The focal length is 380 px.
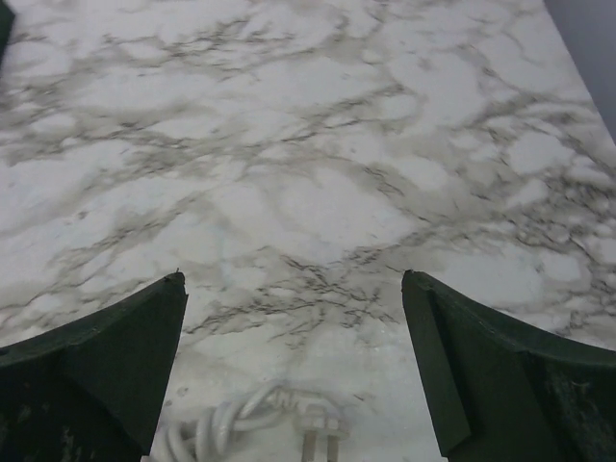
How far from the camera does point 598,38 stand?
0.363m

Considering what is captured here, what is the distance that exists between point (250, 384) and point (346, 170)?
7.18 inches

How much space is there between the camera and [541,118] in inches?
13.29

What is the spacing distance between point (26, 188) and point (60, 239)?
0.063m

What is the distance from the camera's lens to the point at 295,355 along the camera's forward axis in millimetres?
263

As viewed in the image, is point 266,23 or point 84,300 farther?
point 266,23

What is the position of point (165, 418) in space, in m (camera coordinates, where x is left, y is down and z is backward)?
(0.097, 0.123, -0.248)

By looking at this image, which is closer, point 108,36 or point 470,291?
point 470,291

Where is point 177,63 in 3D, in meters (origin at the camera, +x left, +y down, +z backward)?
(0.132, -0.169, -0.371)

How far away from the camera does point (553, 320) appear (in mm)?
269

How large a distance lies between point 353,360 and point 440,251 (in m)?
0.106

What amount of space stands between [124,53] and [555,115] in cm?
41.9

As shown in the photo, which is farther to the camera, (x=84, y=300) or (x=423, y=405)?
(x=84, y=300)

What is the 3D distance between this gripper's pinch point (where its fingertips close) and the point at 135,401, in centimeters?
6.8

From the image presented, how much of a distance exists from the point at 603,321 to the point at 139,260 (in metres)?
0.347

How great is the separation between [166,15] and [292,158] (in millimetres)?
229

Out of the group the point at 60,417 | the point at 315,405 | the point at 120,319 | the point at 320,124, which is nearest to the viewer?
the point at 60,417

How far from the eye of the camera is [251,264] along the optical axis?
0.289 meters

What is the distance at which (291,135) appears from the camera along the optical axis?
334mm

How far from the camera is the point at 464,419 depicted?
0.094 meters

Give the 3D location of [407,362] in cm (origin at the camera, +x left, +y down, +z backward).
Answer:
(-6.7, 8.9, -26.0)

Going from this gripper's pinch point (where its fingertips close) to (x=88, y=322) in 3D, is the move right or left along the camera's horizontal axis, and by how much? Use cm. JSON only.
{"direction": "left", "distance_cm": 5.1}

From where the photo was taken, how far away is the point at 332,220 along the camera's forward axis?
11.88 inches

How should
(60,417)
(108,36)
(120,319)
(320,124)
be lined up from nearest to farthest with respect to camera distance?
(60,417) < (120,319) < (320,124) < (108,36)

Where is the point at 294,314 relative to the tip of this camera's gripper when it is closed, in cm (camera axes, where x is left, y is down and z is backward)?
(0.6, 3.9, -12.5)

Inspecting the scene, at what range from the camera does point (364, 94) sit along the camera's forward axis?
0.351 m

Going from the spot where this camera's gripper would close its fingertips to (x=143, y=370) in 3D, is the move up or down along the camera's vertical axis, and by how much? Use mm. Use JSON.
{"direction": "down", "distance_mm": 21}
